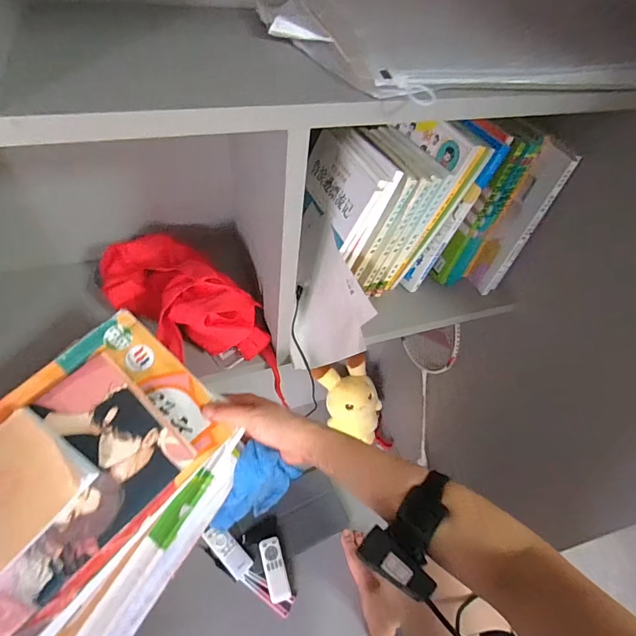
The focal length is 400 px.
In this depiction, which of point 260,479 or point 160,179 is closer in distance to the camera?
point 260,479

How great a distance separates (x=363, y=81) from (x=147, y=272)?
1.172 ft

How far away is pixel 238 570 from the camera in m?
0.924

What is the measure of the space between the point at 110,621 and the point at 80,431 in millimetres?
169

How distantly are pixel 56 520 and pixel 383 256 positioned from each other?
465mm

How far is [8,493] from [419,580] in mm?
358

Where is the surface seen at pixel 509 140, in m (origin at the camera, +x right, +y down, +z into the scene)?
(0.237, -0.219, 0.498)

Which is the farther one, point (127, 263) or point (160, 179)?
point (160, 179)

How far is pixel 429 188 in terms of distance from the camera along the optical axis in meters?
0.507

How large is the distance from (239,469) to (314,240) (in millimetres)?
312

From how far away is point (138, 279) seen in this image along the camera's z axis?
1.722 feet

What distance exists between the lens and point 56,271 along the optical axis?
539 mm

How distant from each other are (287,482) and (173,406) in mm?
158

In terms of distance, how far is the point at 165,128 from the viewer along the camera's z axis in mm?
303

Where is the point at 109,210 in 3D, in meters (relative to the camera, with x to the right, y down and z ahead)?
(-0.296, -0.153, 0.572)

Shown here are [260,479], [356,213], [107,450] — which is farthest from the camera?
[356,213]

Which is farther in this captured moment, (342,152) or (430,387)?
(430,387)

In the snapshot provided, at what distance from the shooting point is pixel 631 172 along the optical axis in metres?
0.382

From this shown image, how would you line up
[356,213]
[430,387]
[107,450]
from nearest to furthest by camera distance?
[107,450] → [356,213] → [430,387]

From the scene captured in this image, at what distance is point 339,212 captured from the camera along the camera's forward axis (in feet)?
1.694

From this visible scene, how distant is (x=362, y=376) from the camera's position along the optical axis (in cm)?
109.0

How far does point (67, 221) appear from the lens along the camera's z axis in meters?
0.540

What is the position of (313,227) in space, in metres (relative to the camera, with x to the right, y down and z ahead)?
(-0.006, -0.126, 0.563)
